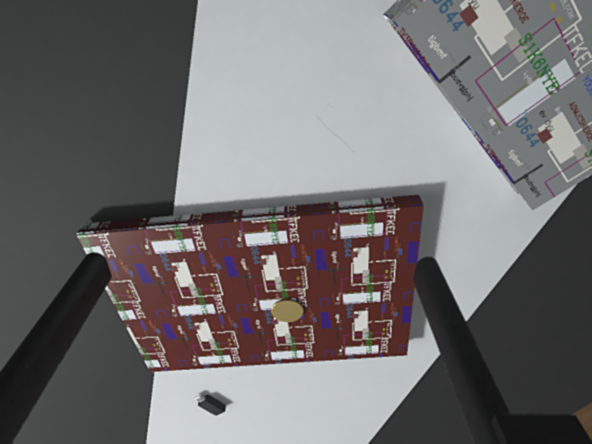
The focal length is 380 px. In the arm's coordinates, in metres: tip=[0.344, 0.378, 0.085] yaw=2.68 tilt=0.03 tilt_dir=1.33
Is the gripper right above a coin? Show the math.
Coin: at (287, 310)
Where the gripper would land: (274, 147)
Error right in the image: about 0.007 m
Error up in the image: about -0.115 m
Image right, in the arm's axes = (cos(yaw), sin(yaw)) = (cos(2.68), sin(2.68)) = (-0.895, 0.445)
Image up, in the arm's axes = (-sin(yaw), cos(yaw)) = (-0.445, -0.895)
Move = error right * image right + error up * image up = 0.007 * (-0.895, 0.445) + (-0.115) * (-0.445, -0.895) = (0.045, 0.106) m
New position = tip + move = (0.344, 0.378) + (0.045, 0.106) = (0.389, 0.484) m
Length of the move = sqrt(0.045^2 + 0.106^2) = 0.115 m
Lined up (within 0.02 m)? 0.115 >= 0.02, so no
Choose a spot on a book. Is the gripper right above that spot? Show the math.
Book: at (257, 263)
Where the gripper would land: (274, 147)
Error right in the image: about -0.012 m
Error up in the image: about -0.074 m
Image right, in the arm's axes = (cos(yaw), sin(yaw)) = (cos(2.68), sin(2.68)) = (-0.895, 0.445)
Image up, in the arm's axes = (-sin(yaw), cos(yaw)) = (-0.445, -0.895)
Move = error right * image right + error up * image up = -0.012 * (-0.895, 0.445) + (-0.074) * (-0.445, -0.895) = (0.044, 0.061) m
New position = tip + move = (0.344, 0.378) + (0.044, 0.061) = (0.388, 0.439) m
Length of the move = sqrt(0.044^2 + 0.061^2) = 0.075 m
Lined up (within 0.02 m)? 0.075 >= 0.02, so no
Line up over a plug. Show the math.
Plug: at (211, 404)
Where the gripper would land: (274, 147)
Error right in the image: about -0.060 m
Error up in the image: about -0.247 m
Image right, in the arm's axes = (cos(yaw), sin(yaw)) = (cos(2.68), sin(2.68)) = (-0.895, 0.445)
Image up, in the arm's axes = (-sin(yaw), cos(yaw)) = (-0.445, -0.895)
Move = error right * image right + error up * image up = -0.060 * (-0.895, 0.445) + (-0.247) * (-0.445, -0.895) = (0.164, 0.194) m
New position = tip + move = (0.344, 0.378) + (0.164, 0.194) = (0.508, 0.572) m
Length of the move = sqrt(0.164^2 + 0.194^2) = 0.254 m
Lined up before moving (within 0.02 m)? 0.254 >= 0.02, so no
